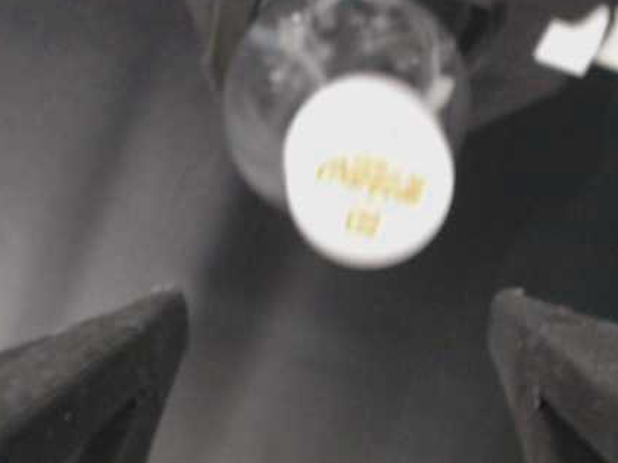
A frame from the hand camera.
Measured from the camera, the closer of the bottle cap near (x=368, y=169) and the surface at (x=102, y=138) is the bottle cap near (x=368, y=169).
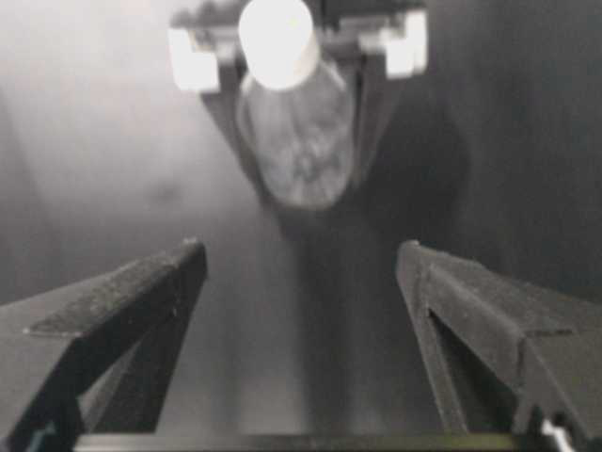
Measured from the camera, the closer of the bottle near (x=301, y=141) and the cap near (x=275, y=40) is the cap.
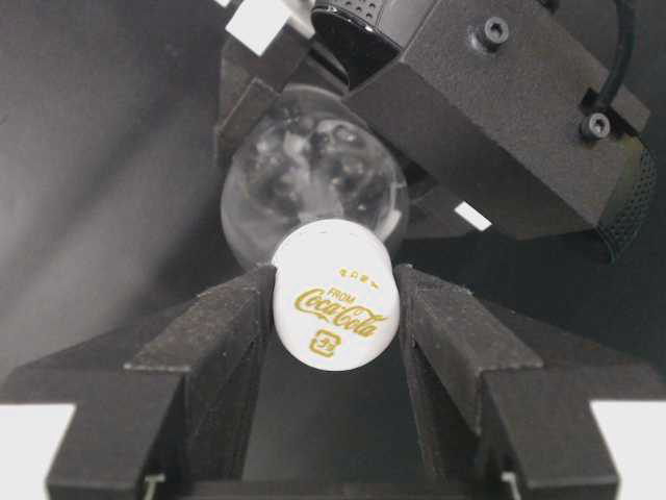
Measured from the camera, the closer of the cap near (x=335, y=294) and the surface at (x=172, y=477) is the surface at (x=172, y=477).
